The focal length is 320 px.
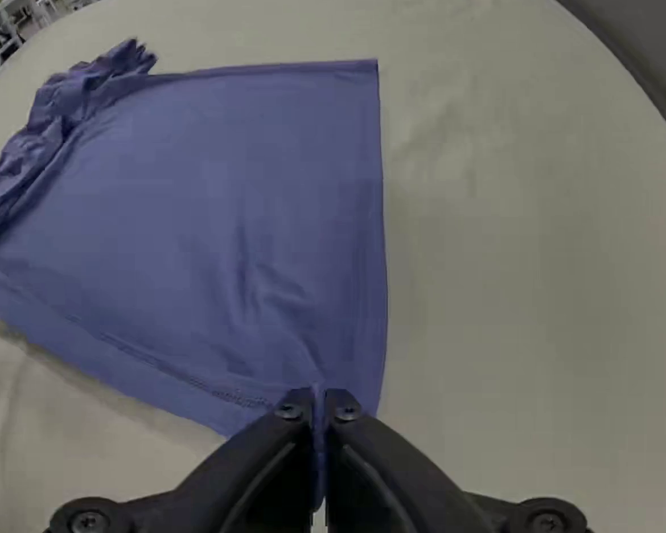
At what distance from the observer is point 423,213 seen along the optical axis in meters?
0.25

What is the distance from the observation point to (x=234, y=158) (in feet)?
0.68

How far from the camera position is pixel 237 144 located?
0.688 ft

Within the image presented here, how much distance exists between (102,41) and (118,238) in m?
0.65

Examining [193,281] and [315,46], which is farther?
[315,46]

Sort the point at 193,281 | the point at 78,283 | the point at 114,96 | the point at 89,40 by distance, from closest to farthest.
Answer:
the point at 193,281
the point at 78,283
the point at 114,96
the point at 89,40

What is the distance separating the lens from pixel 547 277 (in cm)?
22.3

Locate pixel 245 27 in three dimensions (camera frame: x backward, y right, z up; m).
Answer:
(-0.411, -0.137, 0.382)

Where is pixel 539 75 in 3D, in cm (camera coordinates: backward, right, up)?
(-34.3, 29.5, 26.3)

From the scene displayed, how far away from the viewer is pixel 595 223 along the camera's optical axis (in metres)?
0.24

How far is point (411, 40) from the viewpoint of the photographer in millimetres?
372

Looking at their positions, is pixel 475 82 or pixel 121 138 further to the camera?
pixel 475 82

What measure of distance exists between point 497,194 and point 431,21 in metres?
0.36

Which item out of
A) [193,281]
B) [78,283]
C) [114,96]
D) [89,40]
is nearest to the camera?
[193,281]

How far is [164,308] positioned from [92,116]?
34.3 centimetres

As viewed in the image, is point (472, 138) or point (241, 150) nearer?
point (241, 150)

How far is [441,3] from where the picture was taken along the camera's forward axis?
449 mm

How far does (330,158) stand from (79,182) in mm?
219

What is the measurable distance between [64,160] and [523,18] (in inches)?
31.31

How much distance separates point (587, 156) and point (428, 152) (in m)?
0.20

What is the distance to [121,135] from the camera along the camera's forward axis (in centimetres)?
22.6

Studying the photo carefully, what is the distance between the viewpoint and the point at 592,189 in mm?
259

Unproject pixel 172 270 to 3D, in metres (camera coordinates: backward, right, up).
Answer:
(-0.188, -0.101, -0.003)
